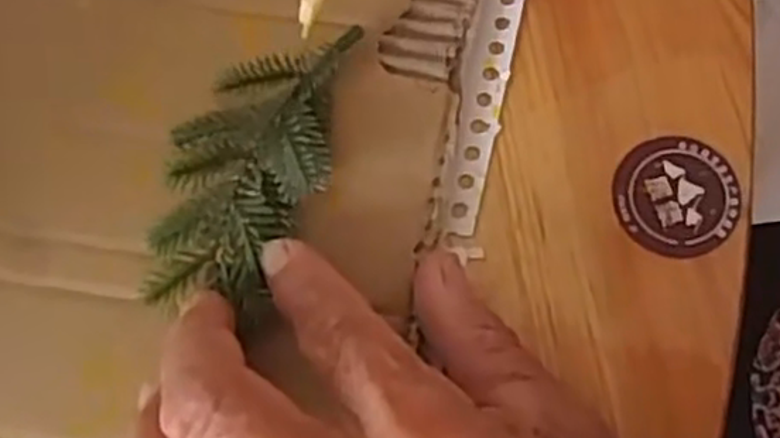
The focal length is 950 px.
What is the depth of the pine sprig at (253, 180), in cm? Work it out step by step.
Edge pixels: (319, 45), (249, 335)
Actual size ~ 7.9 cm
Size in the image = sqrt((319 - 249)**2 + (335 - 45)**2) = 298 px
Distance = focal length * actual size / size in the image = 950 * 7.9 / 298 = 25.2 cm
